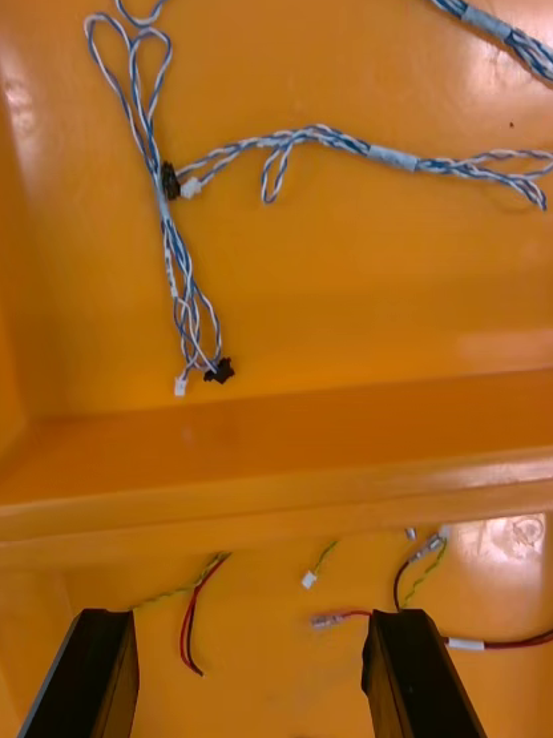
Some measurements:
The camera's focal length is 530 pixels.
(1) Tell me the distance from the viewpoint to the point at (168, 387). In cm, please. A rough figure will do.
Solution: Around 24 centimetres.
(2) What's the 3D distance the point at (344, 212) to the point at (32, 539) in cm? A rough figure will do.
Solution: Around 18 centimetres.
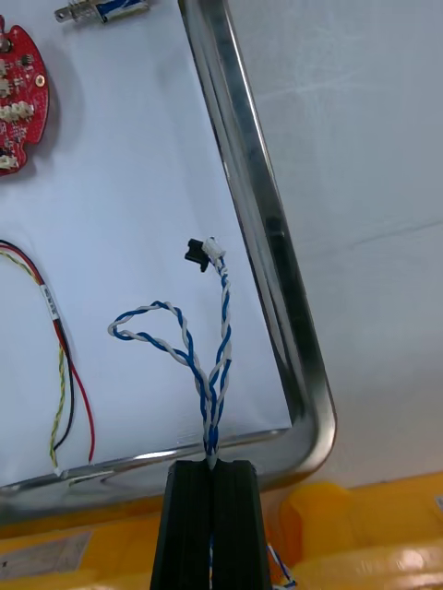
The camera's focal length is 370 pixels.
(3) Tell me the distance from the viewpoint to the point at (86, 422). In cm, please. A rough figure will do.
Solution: Around 24 centimetres.
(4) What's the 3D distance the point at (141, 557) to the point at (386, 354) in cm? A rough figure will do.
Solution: Around 18 centimetres.
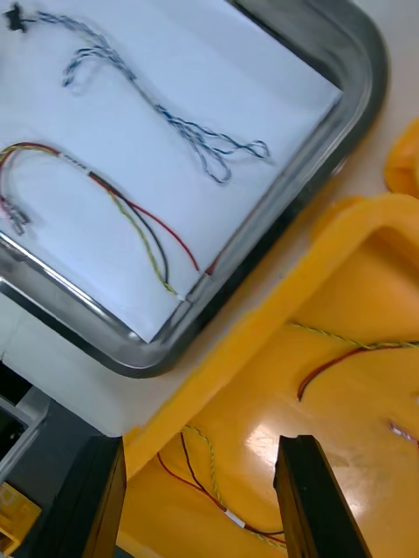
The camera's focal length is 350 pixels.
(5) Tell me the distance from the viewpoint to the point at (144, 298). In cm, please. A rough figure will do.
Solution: Around 26 centimetres.
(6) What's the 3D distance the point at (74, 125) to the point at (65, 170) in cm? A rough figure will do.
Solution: Around 3 centimetres.
